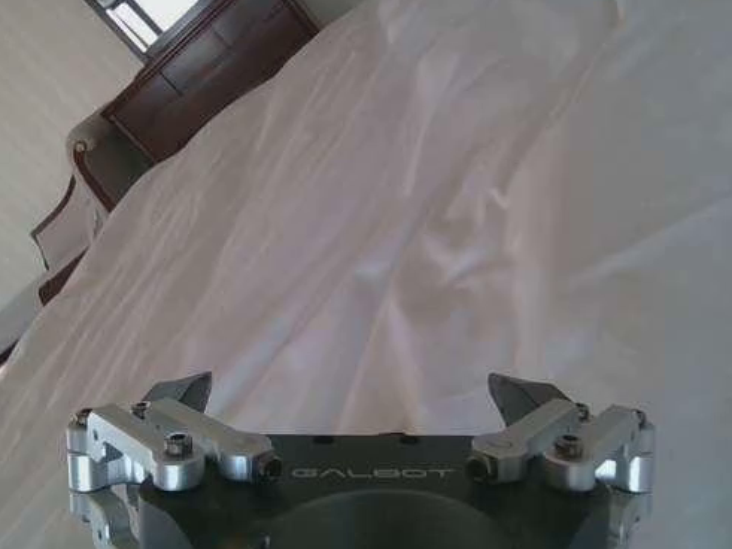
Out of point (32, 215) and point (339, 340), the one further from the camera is point (32, 215).
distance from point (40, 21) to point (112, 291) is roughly 305 cm
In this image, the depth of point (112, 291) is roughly 88 cm.
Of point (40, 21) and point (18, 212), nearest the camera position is point (40, 21).
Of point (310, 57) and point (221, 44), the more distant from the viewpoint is point (221, 44).
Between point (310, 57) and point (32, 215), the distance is 326 cm.
